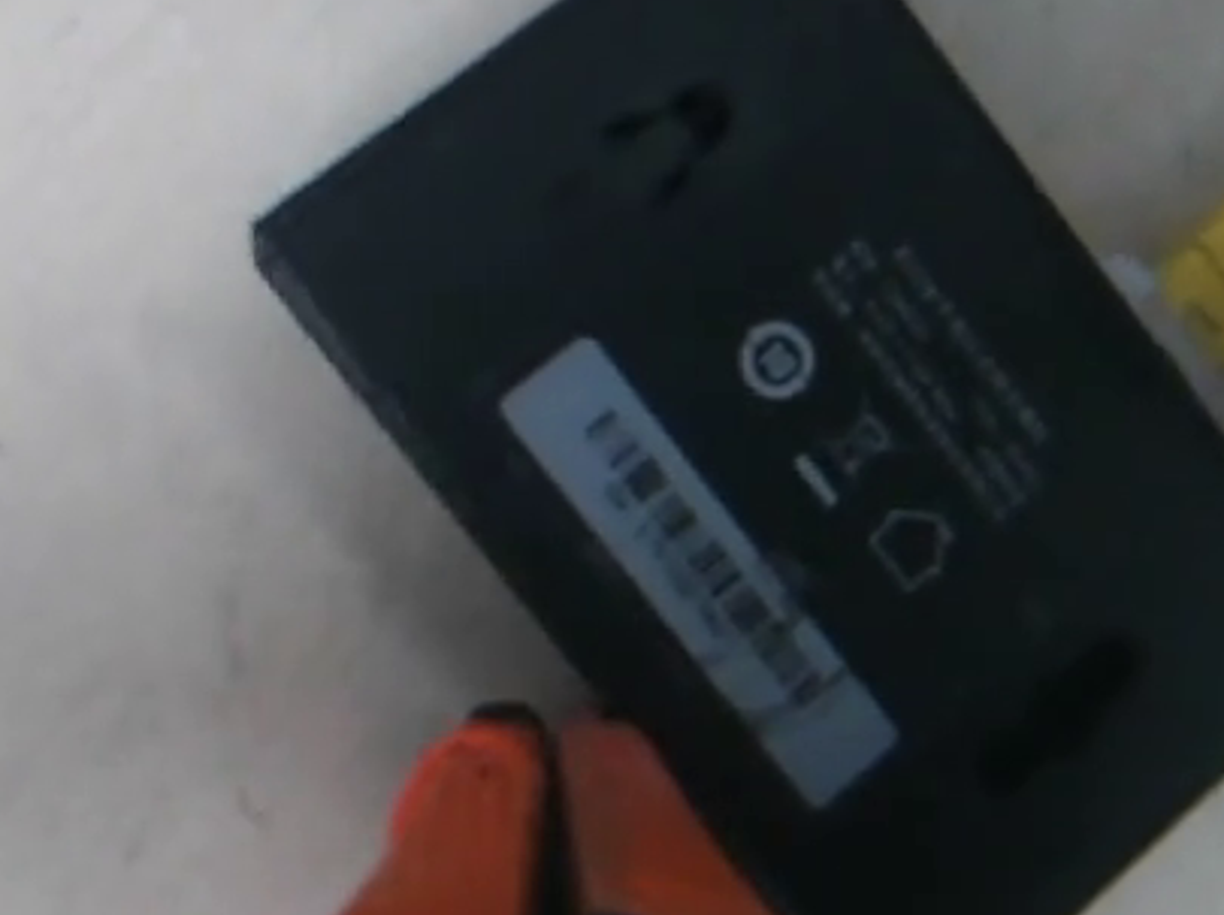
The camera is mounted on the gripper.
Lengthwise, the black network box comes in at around 8 cm.
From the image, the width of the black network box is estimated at 5 cm.
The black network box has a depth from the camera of 11 cm.
